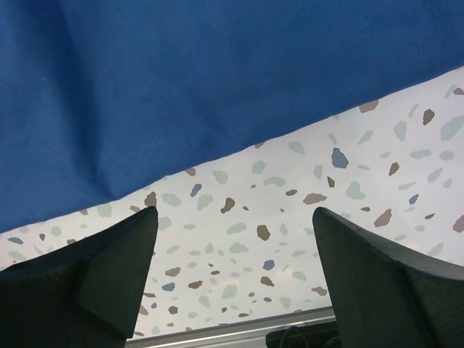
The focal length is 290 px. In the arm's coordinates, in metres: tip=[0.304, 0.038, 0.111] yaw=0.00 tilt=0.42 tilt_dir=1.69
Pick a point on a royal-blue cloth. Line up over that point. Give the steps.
Royal-blue cloth: pixel (125, 93)
Going straight down, the gripper lands at: (242, 149)
Gap right in the picture ≈ -0.090 m
Gap up in the picture ≈ 0.044 m
Picture right, in the arm's axes = (cos(yaw), sin(yaw)) = (cos(0.00), sin(0.00)) = (1.000, 0.000)
Picture up, in the arm's axes = (-sin(yaw), cos(yaw)) = (0.000, 1.000)
Move = gap right × picture right + gap up × picture up = -0.090 × (1.000, 0.000) + 0.044 × (0.000, 1.000) = (-0.090, 0.044) m
Goal = tip + move = (0.304, 0.038) + (-0.090, 0.044) = (0.214, 0.082) m
Length of the move = √((-0.090)² + 0.044²) = 0.100 m
Lined up before moving (within 0.02 m)? 0.100 ≥ 0.02, so no
